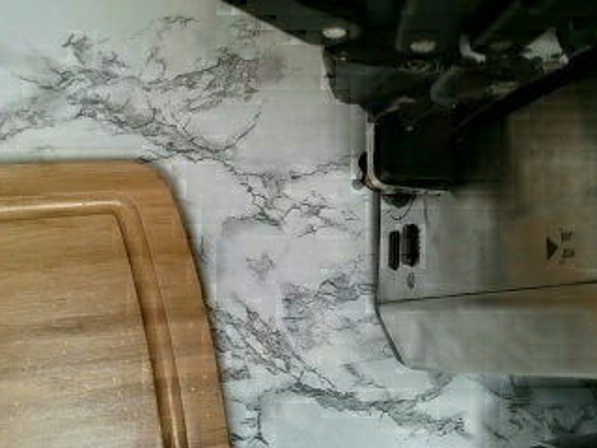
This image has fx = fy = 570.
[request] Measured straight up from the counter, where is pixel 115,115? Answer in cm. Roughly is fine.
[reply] 0
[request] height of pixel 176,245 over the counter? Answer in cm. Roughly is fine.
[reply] 2
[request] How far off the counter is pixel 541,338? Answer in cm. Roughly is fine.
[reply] 13
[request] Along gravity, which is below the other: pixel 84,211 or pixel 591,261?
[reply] pixel 84,211
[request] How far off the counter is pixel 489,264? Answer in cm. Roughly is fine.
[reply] 11
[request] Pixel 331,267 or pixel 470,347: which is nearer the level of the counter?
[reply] pixel 331,267
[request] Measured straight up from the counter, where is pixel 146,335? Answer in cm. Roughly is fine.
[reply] 2
